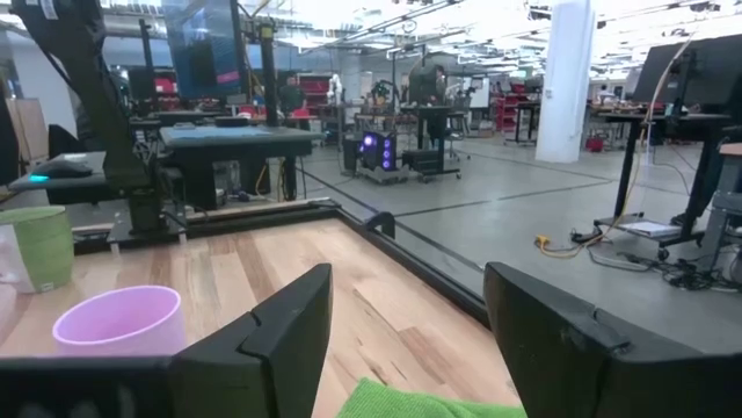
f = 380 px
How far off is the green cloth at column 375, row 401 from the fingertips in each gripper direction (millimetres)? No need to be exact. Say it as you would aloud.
left eight millimetres, down one hundred fifty-seven millimetres and forward ninety-nine millimetres

